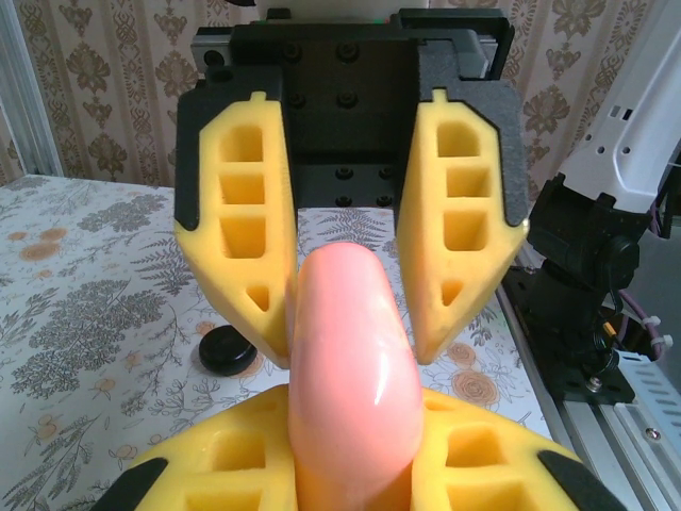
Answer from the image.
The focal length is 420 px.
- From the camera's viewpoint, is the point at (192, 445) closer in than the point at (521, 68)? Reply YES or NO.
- YES
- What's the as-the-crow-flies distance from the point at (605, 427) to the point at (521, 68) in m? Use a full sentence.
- Measured point to point, the point at (605, 427) and the point at (521, 68) are 0.482 m apart.
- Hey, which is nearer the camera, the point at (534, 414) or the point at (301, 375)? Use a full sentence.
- In the depth comparison of the point at (534, 414) and the point at (301, 375), the closer one is the point at (301, 375).
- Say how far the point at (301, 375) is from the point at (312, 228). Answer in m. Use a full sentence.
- A straight line from the point at (301, 375) to the point at (312, 228) would be 0.517 m long.
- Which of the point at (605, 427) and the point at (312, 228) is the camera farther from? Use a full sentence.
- Looking at the point at (605, 427) and the point at (312, 228), the one further back is the point at (312, 228).
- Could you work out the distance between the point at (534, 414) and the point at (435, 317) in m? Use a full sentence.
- The distance from the point at (534, 414) to the point at (435, 317) is 0.299 m.
